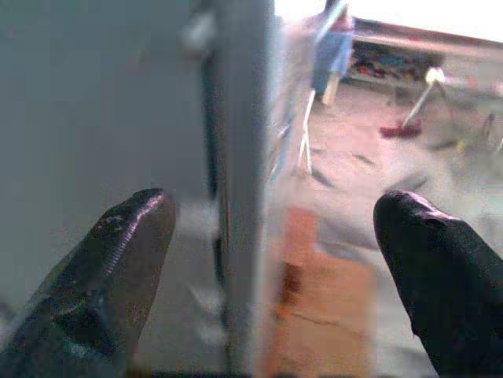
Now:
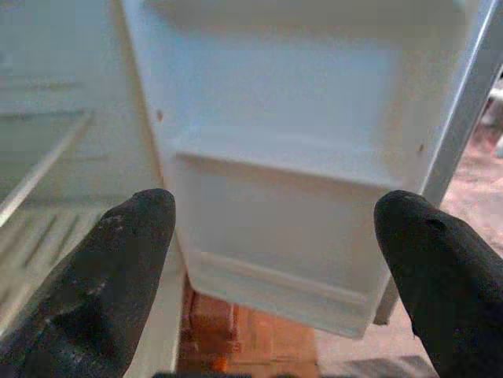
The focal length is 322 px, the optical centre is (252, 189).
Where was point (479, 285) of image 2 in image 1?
on the gripper
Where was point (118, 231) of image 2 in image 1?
on the gripper
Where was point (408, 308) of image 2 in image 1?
on the gripper
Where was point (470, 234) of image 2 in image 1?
on the gripper
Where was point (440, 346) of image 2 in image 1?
on the gripper
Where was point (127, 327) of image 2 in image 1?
on the gripper
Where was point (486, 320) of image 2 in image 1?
on the gripper
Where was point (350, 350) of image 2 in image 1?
hidden
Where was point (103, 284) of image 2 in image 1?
on the gripper
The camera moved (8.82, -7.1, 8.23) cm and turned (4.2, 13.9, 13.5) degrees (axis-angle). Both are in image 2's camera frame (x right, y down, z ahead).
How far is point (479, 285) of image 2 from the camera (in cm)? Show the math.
Match in image 1: it moves with the camera, so can't triangulate
Depth: about 6.2 cm
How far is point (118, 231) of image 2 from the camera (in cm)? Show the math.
Match in image 1: it moves with the camera, so can't triangulate
Depth: about 7.2 cm
